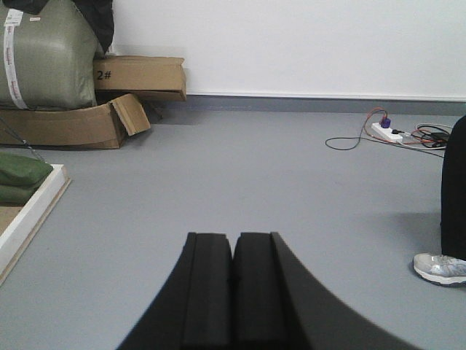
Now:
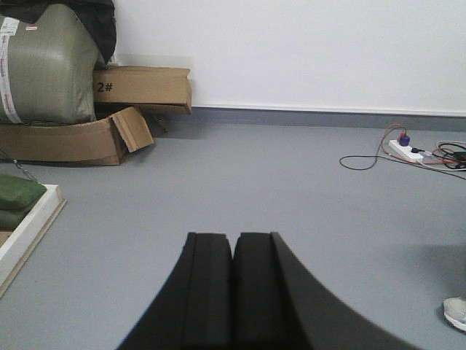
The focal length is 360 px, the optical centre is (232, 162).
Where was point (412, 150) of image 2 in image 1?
[392, 132]
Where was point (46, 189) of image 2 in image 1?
[53, 168]
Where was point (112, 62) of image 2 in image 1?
[110, 52]
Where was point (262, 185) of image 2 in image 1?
[253, 164]
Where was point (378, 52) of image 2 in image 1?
[361, 40]
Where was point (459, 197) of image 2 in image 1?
[433, 172]
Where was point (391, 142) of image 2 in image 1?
[373, 125]
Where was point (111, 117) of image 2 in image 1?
[110, 103]
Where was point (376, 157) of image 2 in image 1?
[359, 139]
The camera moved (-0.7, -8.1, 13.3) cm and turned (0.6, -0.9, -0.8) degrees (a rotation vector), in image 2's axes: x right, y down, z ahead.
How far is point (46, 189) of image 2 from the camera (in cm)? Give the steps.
In image 1: (53, 168)
Lens distortion: small
Corrected for the turn = (53, 168) rotated by (-0.6, 0.9, 0.8) degrees = (60, 169)
Parallax in y = 169 − 189 = -20 px
Pixels from centre = 169 − 162 = 7 px
Depth = (focal length × move down − pixels from centre × move ahead) / parallax = (360 × (-8.1) − 7 × 13.3) / (-20) = (-2916 − 93.1) / (-20) = -3009.1 / (-20) = 150.5 cm
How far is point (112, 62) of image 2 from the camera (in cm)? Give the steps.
In image 1: (110, 52)
Lens distortion: small
Corrected for the turn = (110, 52) rotated by (-0.6, 0.9, 0.8) degrees = (118, 55)
Parallax in y = 55 − 62 = -7 px, too small to triangulate
Depth by eye ≈ 213.9 cm
